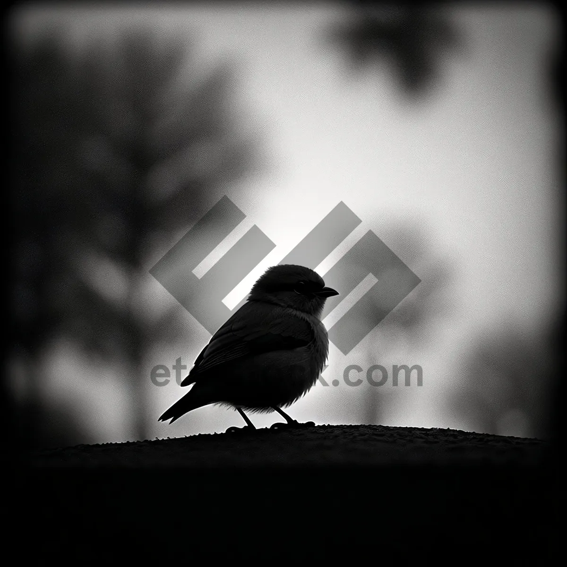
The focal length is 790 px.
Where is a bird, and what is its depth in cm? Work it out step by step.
Location: (263, 349)
Endpoints: (172, 422), (321, 278)
Apparent span = sqrt((321 - 172)**2 + (422 - 278)**2) = 207 px
True span ~ 10.8 cm
Distance from the camera = focal length * true span / apparent span = 790 * 10.8 / 207 = 41.2 cm
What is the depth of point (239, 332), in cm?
41.5
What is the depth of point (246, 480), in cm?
25.3
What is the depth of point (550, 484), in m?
0.245
